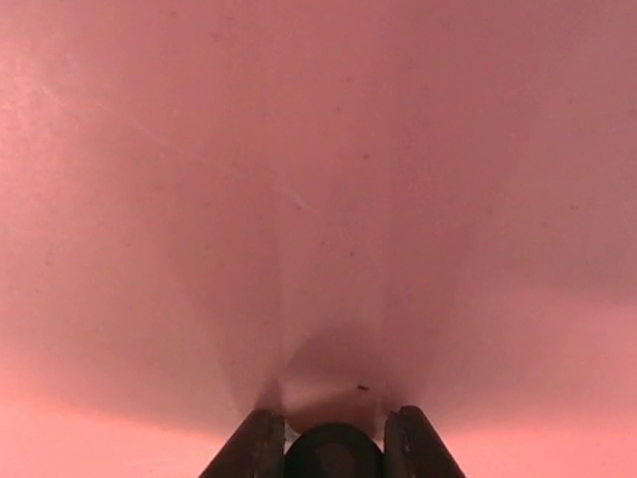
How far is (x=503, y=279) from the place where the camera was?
7.9cm

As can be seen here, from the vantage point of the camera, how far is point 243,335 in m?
0.081

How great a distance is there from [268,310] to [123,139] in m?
0.030

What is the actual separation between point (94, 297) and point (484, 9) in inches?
2.32

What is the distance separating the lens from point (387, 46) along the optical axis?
6.0cm

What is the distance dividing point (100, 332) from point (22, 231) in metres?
0.018

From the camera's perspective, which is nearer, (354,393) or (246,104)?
(246,104)

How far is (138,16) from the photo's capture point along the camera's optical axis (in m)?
0.057

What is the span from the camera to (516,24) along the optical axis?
0.196 ft

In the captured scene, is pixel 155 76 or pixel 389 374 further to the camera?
pixel 389 374

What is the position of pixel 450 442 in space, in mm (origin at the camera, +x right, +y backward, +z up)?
(23, -97, -35)

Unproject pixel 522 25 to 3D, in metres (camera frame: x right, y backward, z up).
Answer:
(0.022, -0.060, 0.023)

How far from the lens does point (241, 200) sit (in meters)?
0.069

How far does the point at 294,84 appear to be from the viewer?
2.44 inches

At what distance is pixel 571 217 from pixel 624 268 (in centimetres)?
1.3

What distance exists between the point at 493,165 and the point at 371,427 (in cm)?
4.8

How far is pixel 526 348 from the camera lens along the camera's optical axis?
0.282 feet

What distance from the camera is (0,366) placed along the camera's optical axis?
82 mm

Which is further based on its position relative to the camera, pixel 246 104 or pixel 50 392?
pixel 50 392

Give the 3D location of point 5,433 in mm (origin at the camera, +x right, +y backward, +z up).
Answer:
(-49, -89, -30)
